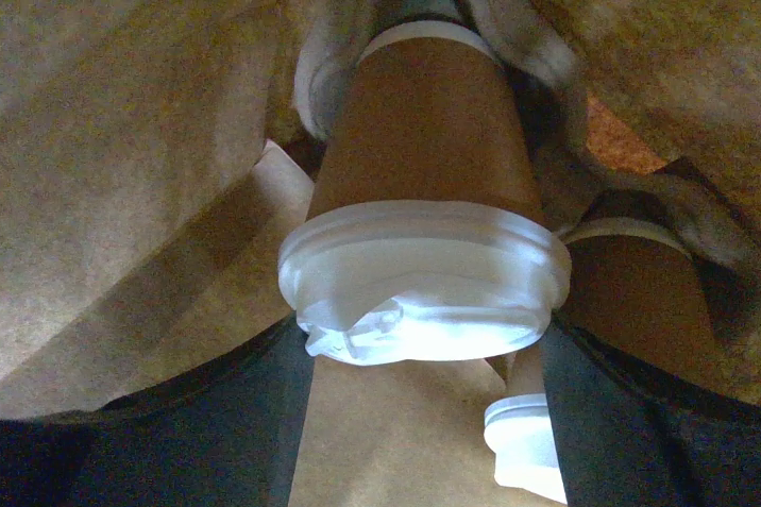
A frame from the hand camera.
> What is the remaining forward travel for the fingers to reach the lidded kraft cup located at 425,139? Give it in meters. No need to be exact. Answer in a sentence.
In the pointing direction, the distance still to close between the jaws and the lidded kraft cup located at 425,139 is 0.03 m.
